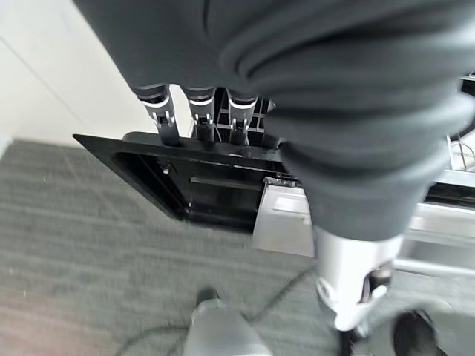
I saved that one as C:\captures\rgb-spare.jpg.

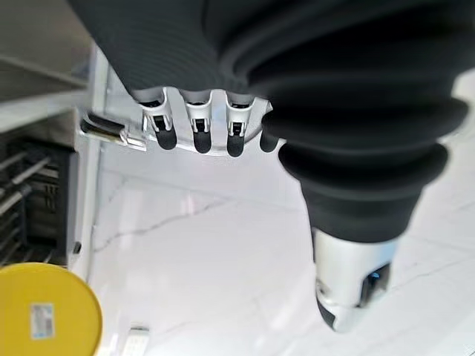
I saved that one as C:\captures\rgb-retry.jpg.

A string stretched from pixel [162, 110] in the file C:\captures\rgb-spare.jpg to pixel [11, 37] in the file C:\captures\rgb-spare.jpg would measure 568 millimeters.
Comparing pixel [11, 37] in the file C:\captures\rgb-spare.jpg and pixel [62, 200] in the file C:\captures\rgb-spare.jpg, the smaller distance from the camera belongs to pixel [11, 37] in the file C:\captures\rgb-spare.jpg.
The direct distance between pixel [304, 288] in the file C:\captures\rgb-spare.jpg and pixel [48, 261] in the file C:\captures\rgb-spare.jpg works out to 795 millimeters.
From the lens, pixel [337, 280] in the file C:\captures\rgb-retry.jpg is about 78 millimeters away.
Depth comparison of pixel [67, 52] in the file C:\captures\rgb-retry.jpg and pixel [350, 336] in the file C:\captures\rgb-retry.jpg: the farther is pixel [350, 336] in the file C:\captures\rgb-retry.jpg.
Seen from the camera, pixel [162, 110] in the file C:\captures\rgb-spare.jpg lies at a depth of 133 millimeters.
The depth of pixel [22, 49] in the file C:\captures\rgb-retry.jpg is 320 millimeters.
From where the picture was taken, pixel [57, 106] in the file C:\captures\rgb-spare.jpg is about 636 millimeters away.
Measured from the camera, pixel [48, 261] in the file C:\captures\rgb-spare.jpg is 729 millimeters away.
